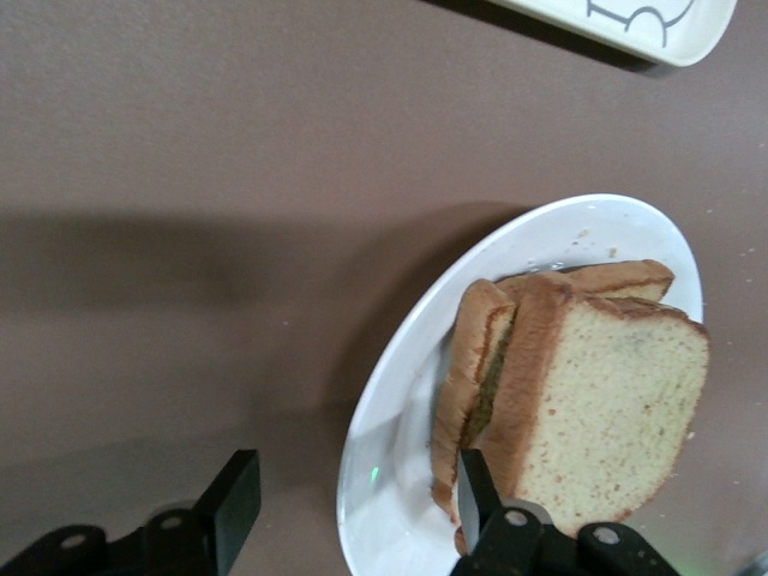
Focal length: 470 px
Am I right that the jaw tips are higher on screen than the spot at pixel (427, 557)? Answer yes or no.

Yes.

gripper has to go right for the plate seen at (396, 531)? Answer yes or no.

Yes

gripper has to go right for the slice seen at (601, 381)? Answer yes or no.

Yes

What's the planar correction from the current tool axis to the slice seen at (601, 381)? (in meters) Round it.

It's 0.09 meters right and 0.03 meters up in the gripper's frame.

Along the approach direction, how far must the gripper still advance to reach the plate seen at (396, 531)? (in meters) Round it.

Still 0.05 meters.

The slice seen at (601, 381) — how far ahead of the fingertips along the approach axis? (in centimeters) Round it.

Around 2 centimeters forward.

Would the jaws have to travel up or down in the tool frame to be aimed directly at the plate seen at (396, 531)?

Shift down.

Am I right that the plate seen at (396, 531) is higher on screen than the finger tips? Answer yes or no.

No.

